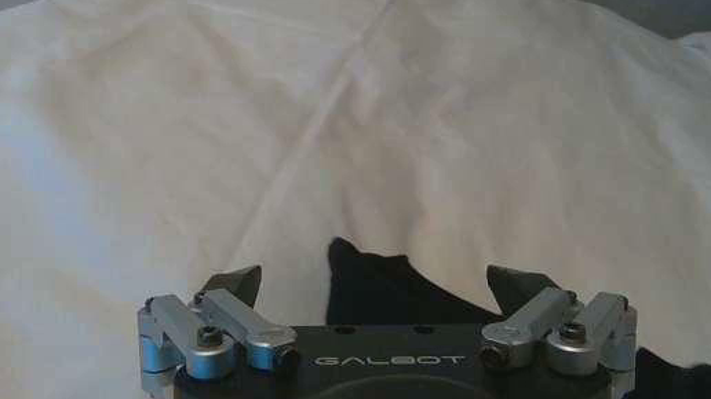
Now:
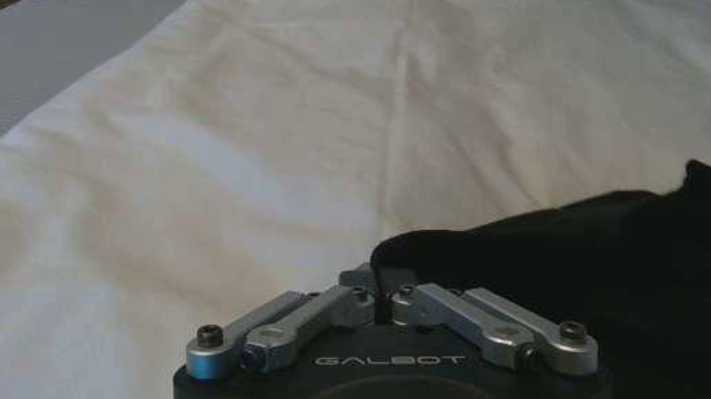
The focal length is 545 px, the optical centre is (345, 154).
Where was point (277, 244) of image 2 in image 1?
[54, 319]
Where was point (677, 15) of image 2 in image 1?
[669, 89]
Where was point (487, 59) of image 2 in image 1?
[440, 101]
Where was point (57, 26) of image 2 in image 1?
out of view
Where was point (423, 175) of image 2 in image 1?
[287, 251]
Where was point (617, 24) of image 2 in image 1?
[603, 85]
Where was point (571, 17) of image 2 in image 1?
[555, 67]
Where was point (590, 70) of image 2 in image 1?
[550, 139]
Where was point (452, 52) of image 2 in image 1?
[402, 86]
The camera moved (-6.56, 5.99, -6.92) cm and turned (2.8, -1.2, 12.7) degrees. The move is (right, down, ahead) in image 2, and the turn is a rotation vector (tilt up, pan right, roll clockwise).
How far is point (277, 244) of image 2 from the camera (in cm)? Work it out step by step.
Match in image 1: (54, 319)
Lens distortion: small
With the camera's turn undone = (54, 319) rotated by (-2.8, 1.2, -12.7) degrees = (110, 406)
Disparity in x = 110 - 277 = -167 px
Pixels from centre = 110 - 345 = -235 px
Depth = (focal length * move right - pixels from centre * move ahead) / disparity = (545 * (-6.56) - (-235) * (-6.92)) / (-167) = (-3575.2 - 1626.2) / (-167) = -5201.4 / (-167) = 31.1 cm
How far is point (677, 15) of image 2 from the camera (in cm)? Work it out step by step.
Match in image 1: (669, 89)
Lens distortion: small
With the camera's turn undone = (669, 89) rotated by (-2.8, 1.2, -12.7) degrees = (662, 44)
Disparity in y = 44 - 15 = 29 px
Pixels from centre = 44 - 154 = -110 px
Depth = (focal length * move down - pixels from centre * move ahead) / disparity = (545 * 5.99 - (-110) * (-6.92)) / 29 = (3264.55 - 761.2) / 29 = 2503.35 / 29 = 86.3 cm
